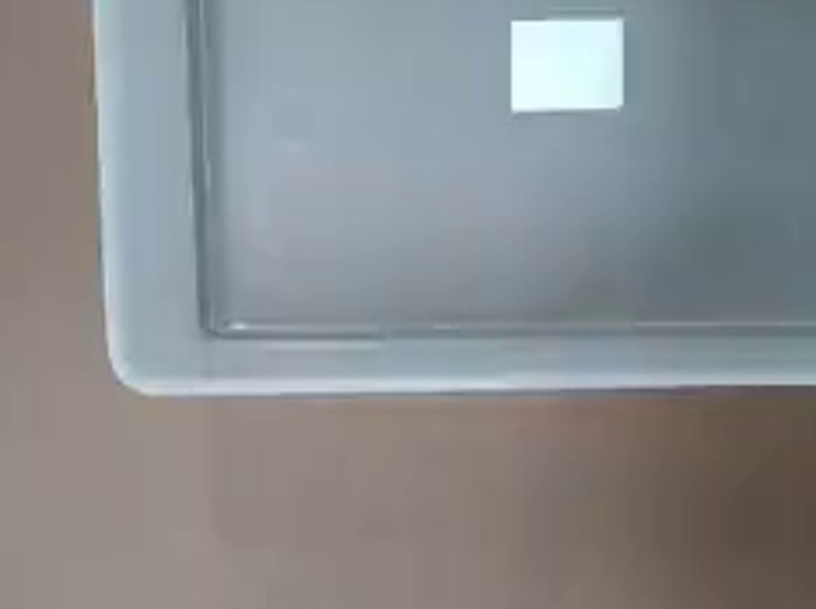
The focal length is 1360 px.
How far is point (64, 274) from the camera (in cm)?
56.7
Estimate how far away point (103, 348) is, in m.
0.571
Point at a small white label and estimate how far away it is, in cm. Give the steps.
Location: (569, 71)
Endpoints: (513, 64), (621, 64)
Apparent size = 621 − 513 = 108 px
Actual size ≈ 4.4 cm
Depth = focal length × actual size ÷ apparent size = 1360 × 4.4 ÷ 108 = 55.4 cm
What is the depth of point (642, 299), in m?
0.568
